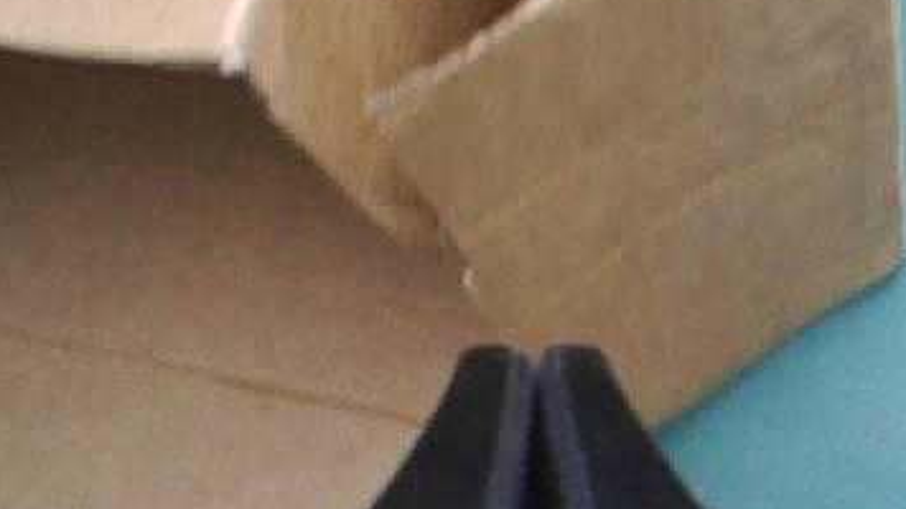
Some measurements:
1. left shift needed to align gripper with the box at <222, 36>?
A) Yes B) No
A)
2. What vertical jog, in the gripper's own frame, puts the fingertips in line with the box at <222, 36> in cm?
0.7 cm up
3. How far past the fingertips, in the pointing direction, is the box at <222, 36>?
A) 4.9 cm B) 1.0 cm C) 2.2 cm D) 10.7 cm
D)
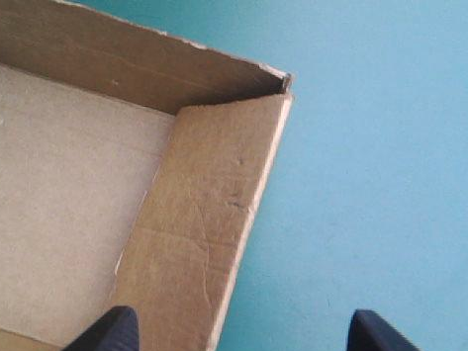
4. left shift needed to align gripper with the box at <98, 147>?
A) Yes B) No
A)
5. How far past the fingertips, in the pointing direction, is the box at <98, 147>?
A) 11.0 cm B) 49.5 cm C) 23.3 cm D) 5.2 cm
C)
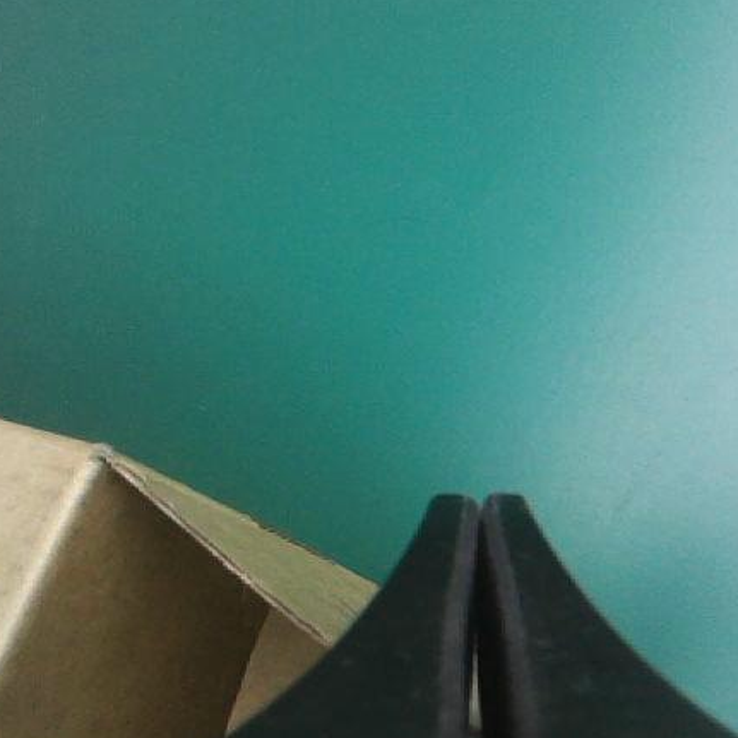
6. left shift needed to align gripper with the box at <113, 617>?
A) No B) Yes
B)
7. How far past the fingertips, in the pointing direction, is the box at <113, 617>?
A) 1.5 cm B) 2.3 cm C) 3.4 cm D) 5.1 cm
C)
